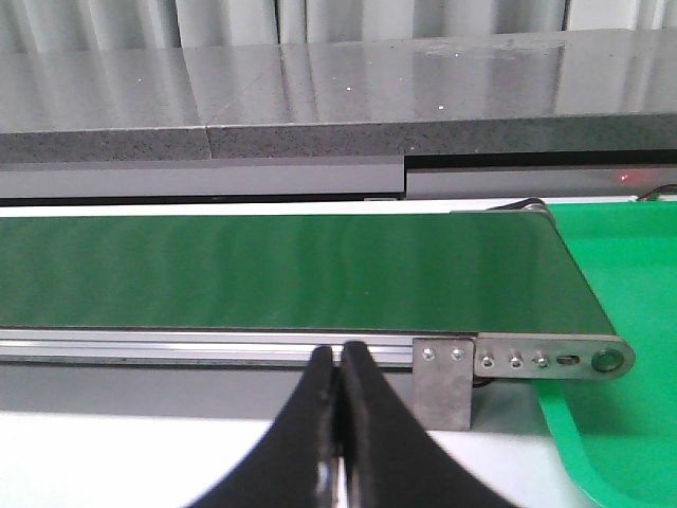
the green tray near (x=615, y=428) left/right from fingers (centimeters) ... 15.9 to the right
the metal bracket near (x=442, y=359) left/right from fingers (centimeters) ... 5.7 to the right
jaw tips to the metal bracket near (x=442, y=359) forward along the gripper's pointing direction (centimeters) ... 14.7
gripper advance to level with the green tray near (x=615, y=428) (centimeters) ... 14.4
